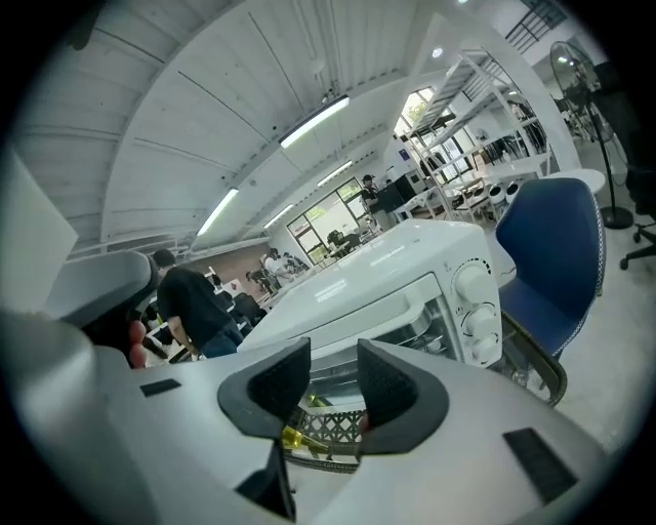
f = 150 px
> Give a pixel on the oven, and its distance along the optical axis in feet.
x=410, y=276, 0.5 feet
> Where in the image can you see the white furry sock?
white furry sock not visible
